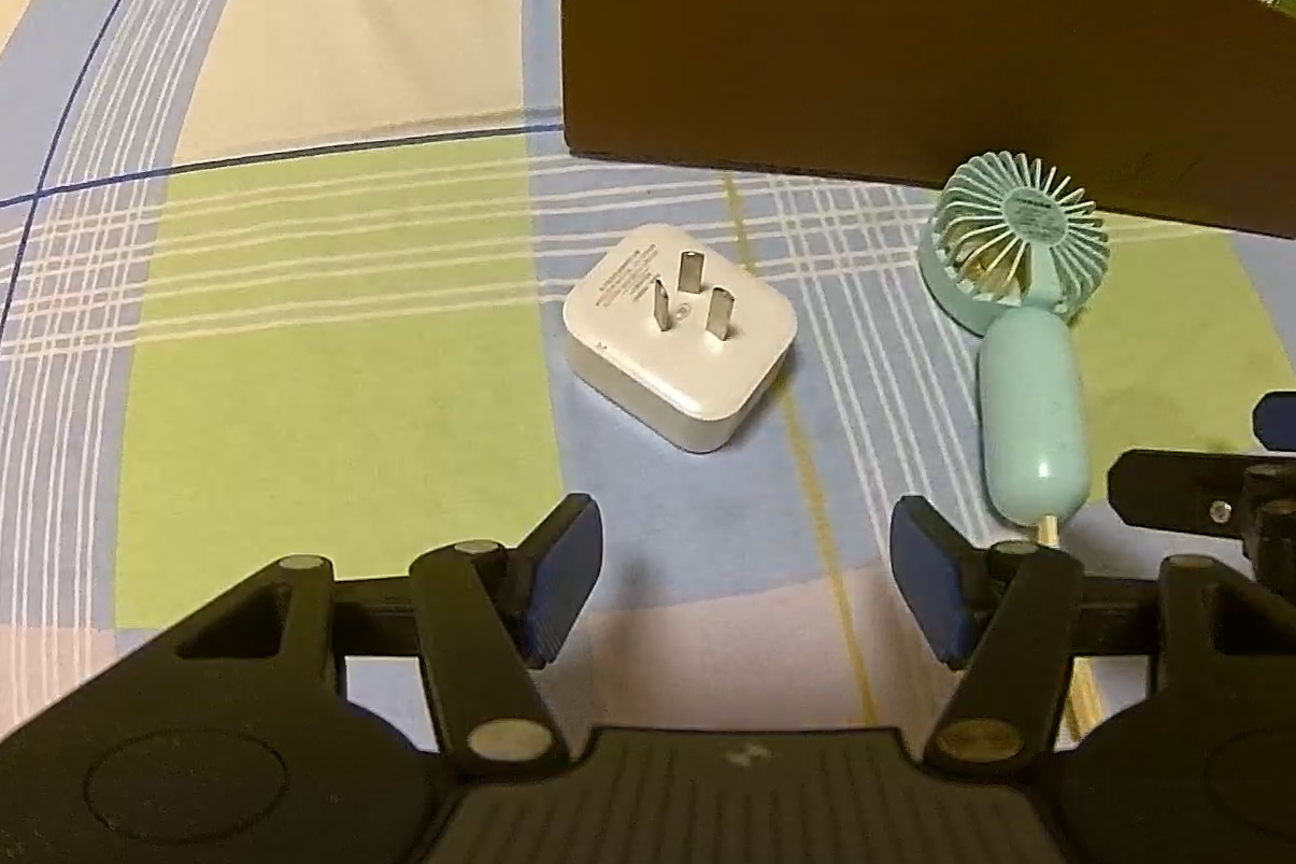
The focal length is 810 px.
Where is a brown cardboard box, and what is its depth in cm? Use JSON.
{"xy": [769, 23], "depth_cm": 22.8}
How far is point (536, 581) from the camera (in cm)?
10.5
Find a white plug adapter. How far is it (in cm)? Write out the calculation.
Location: (680, 334)
Opposite edges: (588, 273), (763, 392)
Apparent span = √((763 − 588)² + (392 − 273)²) = 212 px
Actual span ≈ 6.1 cm
Depth = focal length × actual span / apparent span = 810 × 6.1 / 212 = 23.3 cm
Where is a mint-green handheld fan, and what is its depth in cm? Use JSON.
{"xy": [1014, 241], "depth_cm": 24.8}
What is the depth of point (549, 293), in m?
0.252
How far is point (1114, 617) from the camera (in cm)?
9.1
